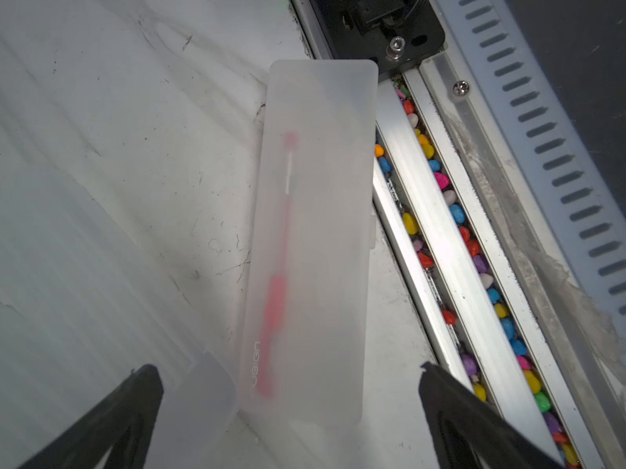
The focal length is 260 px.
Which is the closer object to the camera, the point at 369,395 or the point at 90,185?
the point at 369,395

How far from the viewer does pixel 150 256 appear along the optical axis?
178 millimetres

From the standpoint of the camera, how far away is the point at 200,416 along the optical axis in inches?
6.50

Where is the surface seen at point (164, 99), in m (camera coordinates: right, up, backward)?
(-0.114, 0.097, -0.192)

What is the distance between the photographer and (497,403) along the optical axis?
6.45 inches

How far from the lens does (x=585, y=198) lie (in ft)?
0.565

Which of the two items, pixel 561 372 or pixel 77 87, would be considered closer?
pixel 561 372

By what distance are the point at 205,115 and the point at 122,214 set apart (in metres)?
0.091

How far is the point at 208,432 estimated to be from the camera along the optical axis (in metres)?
0.164

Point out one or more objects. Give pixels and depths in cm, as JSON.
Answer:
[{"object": "rail", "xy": [448, 244], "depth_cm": 17.5}]

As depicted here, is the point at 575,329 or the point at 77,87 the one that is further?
the point at 77,87

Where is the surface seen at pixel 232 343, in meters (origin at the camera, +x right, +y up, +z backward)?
(-0.053, -0.067, -0.170)

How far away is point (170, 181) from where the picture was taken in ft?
0.605

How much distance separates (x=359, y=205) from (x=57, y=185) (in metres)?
0.226

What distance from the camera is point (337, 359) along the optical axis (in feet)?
0.545

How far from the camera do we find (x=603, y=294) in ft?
0.543

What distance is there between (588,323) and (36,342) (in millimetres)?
355

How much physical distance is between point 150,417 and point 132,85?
21.8 centimetres
